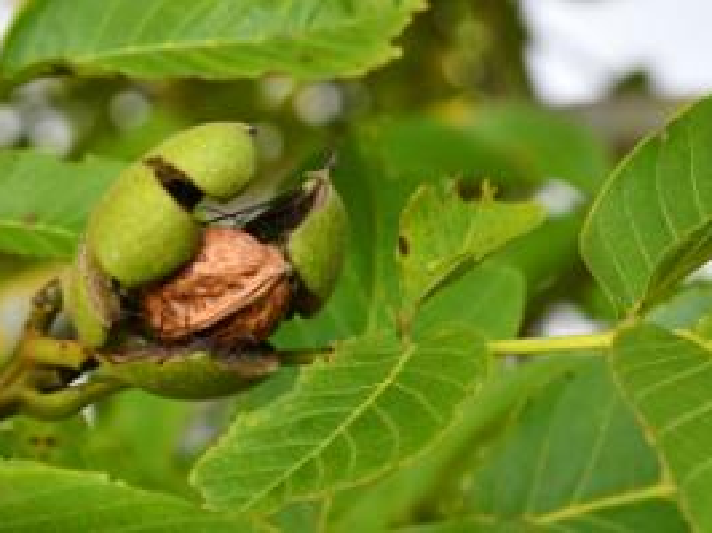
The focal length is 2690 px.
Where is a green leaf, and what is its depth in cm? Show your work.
Location: (343, 421)
Endpoints: (202, 491), (485, 352)
Apparent size = √((485 − 202)² + (491 − 352)²) = 315 px
True size ≈ 7.2 cm
Distance = focal length × true size ÷ apparent size = 2690 × 7.2 ÷ 315 = 61.5 cm
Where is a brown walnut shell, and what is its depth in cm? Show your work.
Location: (223, 293)
Endpoints: (145, 322), (287, 269)
Apparent size = √((287 − 145)² + (322 − 269)²) = 152 px
True size ≈ 3.5 cm
Distance = focal length × true size ÷ apparent size = 2690 × 3.5 ÷ 152 = 61.9 cm
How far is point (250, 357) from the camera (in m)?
0.62
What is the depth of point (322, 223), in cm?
61.8
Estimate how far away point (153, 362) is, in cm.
61.5
